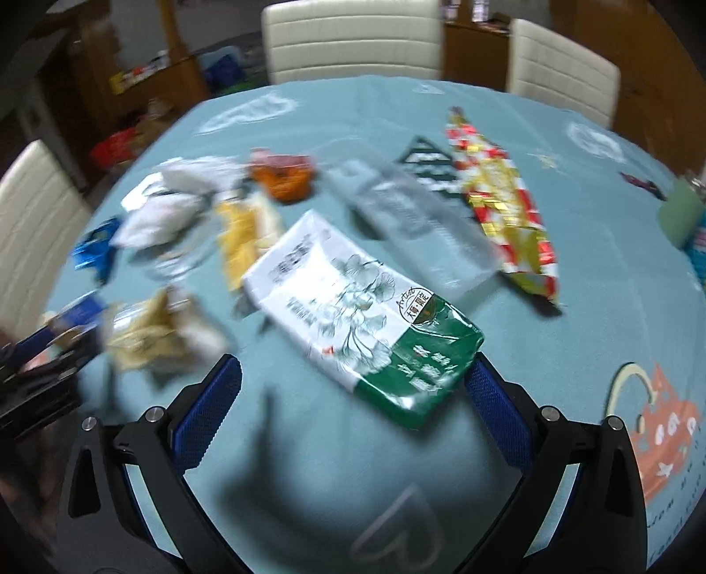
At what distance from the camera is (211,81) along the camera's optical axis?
1.75 meters

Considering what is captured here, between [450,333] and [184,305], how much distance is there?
5.10 inches

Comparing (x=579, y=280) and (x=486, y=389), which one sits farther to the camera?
(x=579, y=280)

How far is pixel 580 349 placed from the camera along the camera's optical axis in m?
0.12

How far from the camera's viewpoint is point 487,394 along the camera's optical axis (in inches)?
3.41

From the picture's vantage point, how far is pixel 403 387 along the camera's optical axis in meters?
0.10

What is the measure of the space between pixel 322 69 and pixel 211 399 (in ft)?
2.18

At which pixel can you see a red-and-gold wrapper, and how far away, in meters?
[503, 208], 0.175 meters

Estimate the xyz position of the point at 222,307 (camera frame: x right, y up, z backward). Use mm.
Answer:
(-82, -16, -159)

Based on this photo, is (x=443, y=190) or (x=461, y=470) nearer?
(x=461, y=470)

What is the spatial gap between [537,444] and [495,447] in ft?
0.22

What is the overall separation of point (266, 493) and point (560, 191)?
0.34 metres

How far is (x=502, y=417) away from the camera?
73mm

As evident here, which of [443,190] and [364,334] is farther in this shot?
[443,190]

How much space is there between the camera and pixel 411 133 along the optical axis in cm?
26.4

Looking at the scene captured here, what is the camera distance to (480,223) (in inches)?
7.25

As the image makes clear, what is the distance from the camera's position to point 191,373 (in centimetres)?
13.5

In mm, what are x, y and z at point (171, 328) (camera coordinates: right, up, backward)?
(-93, -23, -116)

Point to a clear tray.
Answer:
(415,221)

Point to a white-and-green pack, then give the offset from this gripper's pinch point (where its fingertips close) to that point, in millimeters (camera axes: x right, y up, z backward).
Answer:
[362, 314], offset (3, 24, 18)
